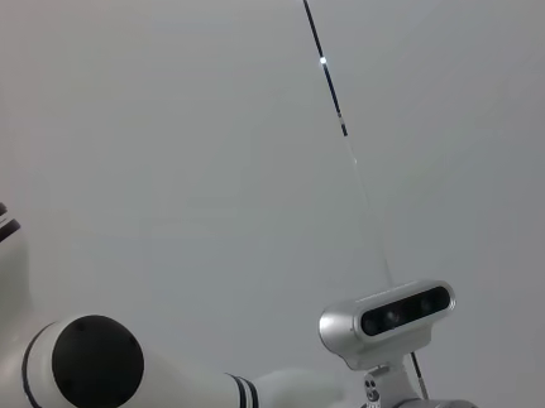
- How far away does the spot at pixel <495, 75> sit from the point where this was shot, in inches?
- 33.1 in
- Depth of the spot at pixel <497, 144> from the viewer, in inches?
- 32.6 in
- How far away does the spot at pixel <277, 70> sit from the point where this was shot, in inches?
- 34.4 in
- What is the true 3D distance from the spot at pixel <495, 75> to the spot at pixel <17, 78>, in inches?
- 21.4 in
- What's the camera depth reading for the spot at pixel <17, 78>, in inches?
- 35.6 in
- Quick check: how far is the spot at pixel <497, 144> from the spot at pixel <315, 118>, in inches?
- 8.0 in
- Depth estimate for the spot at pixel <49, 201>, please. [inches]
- 34.5 in
